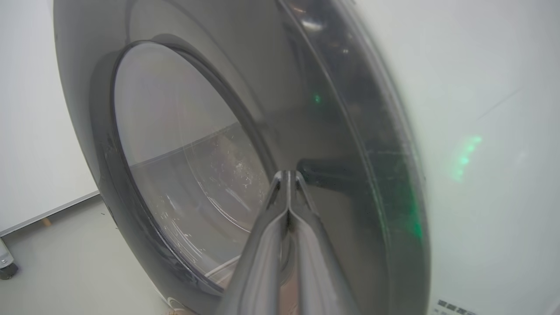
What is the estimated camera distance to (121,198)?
313 mm

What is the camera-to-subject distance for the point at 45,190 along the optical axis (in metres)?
0.814

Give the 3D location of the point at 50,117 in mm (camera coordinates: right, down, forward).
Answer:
(-836, -200, 756)

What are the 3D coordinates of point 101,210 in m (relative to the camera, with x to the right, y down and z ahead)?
(-0.799, 0.171, 0.954)

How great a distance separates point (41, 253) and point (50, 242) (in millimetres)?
57

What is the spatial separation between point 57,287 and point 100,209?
1.404 ft

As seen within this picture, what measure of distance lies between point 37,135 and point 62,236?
38.7cm

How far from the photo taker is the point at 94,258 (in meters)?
0.707

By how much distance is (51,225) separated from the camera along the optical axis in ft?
2.818

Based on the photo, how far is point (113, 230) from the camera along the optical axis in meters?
0.834

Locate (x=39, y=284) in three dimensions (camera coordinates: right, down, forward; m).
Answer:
(-0.723, 0.339, 0.609)

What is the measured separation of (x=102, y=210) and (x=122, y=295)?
0.546 metres

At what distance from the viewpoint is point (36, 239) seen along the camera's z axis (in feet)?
2.568

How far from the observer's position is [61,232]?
0.825 metres

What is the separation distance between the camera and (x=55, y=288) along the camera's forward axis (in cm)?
59.9

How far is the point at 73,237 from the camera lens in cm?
79.8
